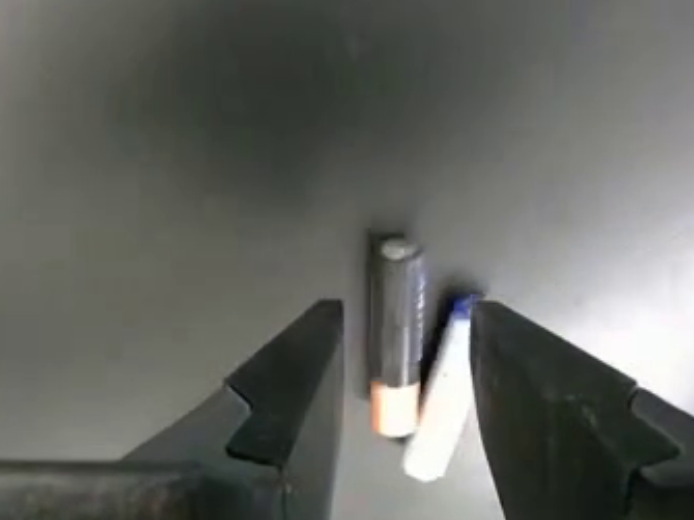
To center the white battery @ (440, 394) on the tool axis, the gripper moves 1 cm right and 4 cm down.
The approach depth from the fingertips to the white battery @ (440, 394) is about 4 cm.
To be level with the dark battery @ (396, 328), the gripper must still advance 3 cm.
